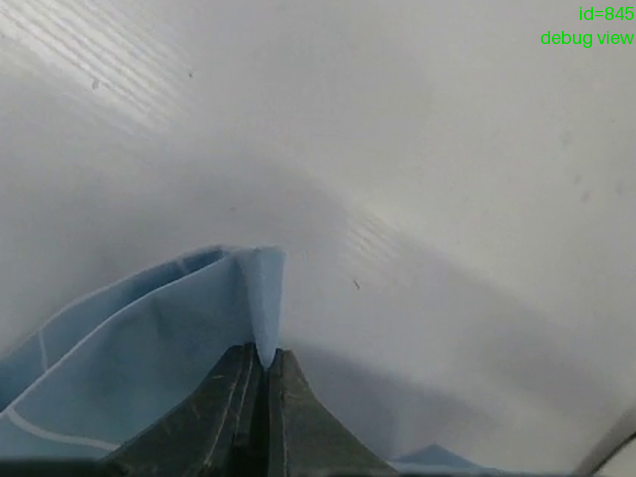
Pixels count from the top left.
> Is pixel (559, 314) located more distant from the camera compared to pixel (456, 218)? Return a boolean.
true
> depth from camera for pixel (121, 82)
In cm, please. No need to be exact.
Approximately 28 centimetres.
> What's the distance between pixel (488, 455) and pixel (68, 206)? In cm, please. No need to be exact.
It comes to 35 centimetres.
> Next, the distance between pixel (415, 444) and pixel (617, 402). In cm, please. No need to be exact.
20 centimetres or so.
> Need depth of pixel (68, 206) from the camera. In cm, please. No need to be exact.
I'd say 28 centimetres.
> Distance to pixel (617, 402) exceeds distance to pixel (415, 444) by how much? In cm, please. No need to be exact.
Pixel (617, 402) sits 8 centimetres further back.
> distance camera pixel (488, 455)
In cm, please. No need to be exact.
Estimated at 44 centimetres.
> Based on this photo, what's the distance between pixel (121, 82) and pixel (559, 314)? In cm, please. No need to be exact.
Around 33 centimetres.
